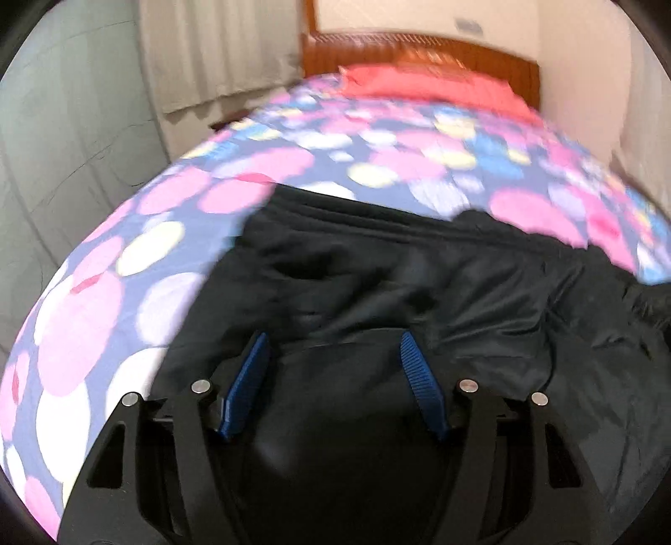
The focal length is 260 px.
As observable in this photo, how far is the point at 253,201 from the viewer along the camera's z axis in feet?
1.015

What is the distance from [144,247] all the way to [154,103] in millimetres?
2136

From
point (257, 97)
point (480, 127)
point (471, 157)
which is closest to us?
point (471, 157)

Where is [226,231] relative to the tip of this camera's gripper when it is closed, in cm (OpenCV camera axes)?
(-12.0, -7.9, 13.5)

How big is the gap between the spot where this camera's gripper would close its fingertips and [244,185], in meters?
0.304

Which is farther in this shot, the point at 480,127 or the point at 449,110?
the point at 449,110

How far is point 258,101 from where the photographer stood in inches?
55.43

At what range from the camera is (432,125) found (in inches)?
21.58

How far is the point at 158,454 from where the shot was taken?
4.6 centimetres

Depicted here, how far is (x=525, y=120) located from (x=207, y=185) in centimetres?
119.0

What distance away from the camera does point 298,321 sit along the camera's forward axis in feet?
0.385

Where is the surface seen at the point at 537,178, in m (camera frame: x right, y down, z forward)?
(0.369, -0.169, 0.341)

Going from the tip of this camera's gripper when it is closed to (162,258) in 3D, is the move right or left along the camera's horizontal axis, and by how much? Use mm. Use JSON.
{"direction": "left", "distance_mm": 191}

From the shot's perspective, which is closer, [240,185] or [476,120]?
[240,185]

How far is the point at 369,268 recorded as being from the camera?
0.395ft

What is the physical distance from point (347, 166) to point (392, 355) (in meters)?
0.326

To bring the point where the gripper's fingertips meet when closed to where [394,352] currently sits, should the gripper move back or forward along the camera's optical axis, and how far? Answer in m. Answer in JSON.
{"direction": "back", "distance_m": 0.022}

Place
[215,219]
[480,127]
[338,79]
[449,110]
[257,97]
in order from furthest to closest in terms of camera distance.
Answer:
[257,97], [338,79], [449,110], [480,127], [215,219]

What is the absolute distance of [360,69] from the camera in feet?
3.405

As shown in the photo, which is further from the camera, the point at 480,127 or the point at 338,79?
the point at 338,79

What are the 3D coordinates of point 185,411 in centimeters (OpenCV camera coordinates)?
(-4.1, 3.8, 5.4)

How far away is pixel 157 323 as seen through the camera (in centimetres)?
17.8

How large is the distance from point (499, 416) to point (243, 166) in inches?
18.49

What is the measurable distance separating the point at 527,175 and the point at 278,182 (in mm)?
432

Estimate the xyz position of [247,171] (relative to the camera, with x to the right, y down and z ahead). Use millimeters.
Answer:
(-146, -166, 389)

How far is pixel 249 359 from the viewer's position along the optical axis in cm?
8.5

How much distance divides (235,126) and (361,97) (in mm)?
563
